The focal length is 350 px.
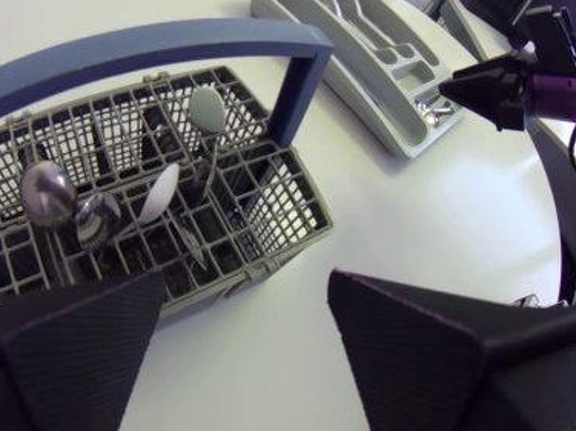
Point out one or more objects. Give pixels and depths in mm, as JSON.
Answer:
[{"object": "blue handle", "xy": [91, 71], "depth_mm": 92}]

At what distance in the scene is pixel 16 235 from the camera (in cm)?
14.3

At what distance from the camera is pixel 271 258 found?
191mm

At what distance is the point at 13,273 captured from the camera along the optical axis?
13.5 cm

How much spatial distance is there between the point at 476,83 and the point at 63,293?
32.6 centimetres

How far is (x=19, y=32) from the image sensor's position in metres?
0.32

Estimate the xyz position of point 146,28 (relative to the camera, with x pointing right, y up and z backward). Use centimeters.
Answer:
(-4.9, 6.6, -10.3)

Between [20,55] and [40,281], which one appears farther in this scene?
[20,55]

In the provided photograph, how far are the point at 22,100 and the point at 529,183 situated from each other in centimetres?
76.2

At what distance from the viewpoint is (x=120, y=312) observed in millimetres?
75

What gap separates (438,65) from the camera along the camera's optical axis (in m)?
0.55

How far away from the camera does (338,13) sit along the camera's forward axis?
521 millimetres

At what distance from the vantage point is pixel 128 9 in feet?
1.31

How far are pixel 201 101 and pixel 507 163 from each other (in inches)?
24.05

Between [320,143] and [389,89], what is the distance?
154mm

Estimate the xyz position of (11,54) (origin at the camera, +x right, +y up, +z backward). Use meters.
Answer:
(-0.347, 0.202, -0.302)

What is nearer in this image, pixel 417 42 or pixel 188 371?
pixel 188 371

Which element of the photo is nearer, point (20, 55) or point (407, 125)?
point (20, 55)
